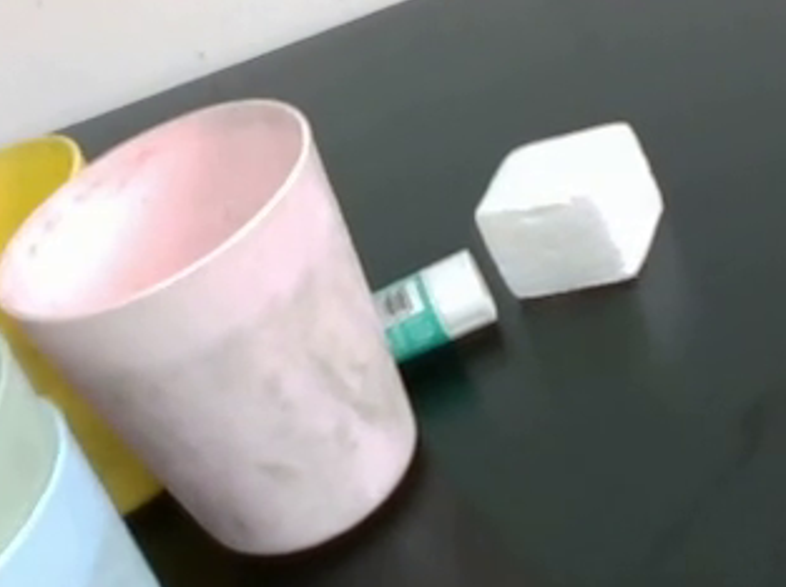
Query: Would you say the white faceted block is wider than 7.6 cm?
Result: no
